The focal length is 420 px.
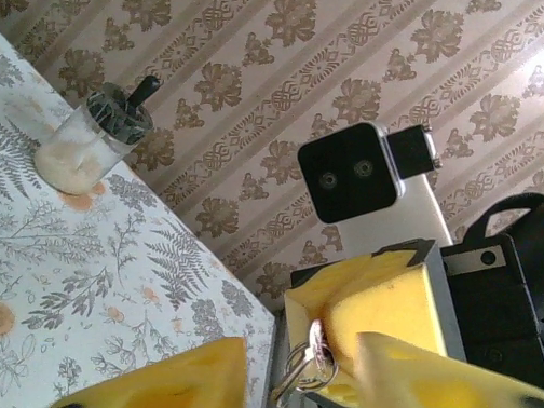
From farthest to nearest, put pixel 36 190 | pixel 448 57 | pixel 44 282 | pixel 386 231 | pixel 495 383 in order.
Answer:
1. pixel 448 57
2. pixel 36 190
3. pixel 44 282
4. pixel 386 231
5. pixel 495 383

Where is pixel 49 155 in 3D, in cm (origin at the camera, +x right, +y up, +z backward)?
(-22.1, 4.8, -42.6)

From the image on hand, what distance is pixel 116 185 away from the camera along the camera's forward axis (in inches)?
20.91

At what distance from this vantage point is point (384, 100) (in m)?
0.579

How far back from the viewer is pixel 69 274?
0.382m

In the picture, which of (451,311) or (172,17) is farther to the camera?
(172,17)

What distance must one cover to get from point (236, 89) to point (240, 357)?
54.5 cm

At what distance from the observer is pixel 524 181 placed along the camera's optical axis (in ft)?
1.958

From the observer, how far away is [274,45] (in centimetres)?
56.9

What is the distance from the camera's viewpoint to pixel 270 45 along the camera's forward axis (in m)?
0.569

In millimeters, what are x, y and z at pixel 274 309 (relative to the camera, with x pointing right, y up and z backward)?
(5, -174, -699)

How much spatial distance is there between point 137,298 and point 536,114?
0.569 m

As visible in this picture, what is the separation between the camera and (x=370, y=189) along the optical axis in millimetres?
192

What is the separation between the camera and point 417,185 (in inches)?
7.58

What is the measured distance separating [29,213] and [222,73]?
1.023 ft

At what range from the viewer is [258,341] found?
21.88 inches

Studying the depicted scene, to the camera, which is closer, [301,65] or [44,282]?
[44,282]

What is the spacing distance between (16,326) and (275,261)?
0.406m

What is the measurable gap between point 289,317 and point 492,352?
85mm

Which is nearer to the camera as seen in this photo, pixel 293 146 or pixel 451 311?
pixel 451 311

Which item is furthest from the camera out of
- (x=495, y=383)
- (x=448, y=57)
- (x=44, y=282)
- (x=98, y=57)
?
(x=98, y=57)

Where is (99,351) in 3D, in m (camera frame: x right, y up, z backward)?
(-0.142, -0.122, -0.355)

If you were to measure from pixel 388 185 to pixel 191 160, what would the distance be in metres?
0.478
